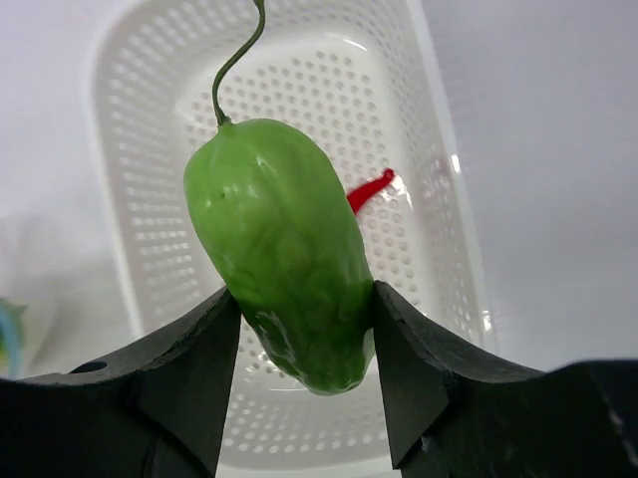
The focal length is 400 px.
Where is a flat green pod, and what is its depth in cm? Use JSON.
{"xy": [285, 249], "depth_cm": 10.9}
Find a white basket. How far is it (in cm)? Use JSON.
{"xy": [131, 199], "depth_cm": 29.1}
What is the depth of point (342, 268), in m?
0.121
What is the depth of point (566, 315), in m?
0.315
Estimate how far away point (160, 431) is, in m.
0.074
